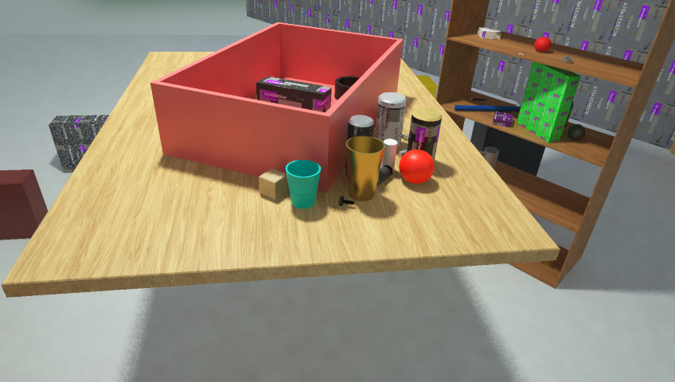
camera to point x=290, y=141 distance pls
Use centimeters. Tell me briefly.
Along the camera's viewing axis, point x=290, y=141 is 93.1 cm out.
Tell me the distance between the cup @ x=302, y=185 and point x=603, y=313. Use centimeters. Answer in a sentence.
The real-world distance between the cup @ x=302, y=185 and point x=603, y=313 is approximately 167.0 cm.
Tell me the distance between the camera and the cylinder @ x=389, y=153. Use centimeters. Tell me briefly.
The cylinder @ x=389, y=153 is at a depth of 101.5 cm.
distance camera the cube @ x=273, y=184
Use centimeters. Tell me briefly.
The depth of the cube @ x=273, y=184 is 91.7 cm.
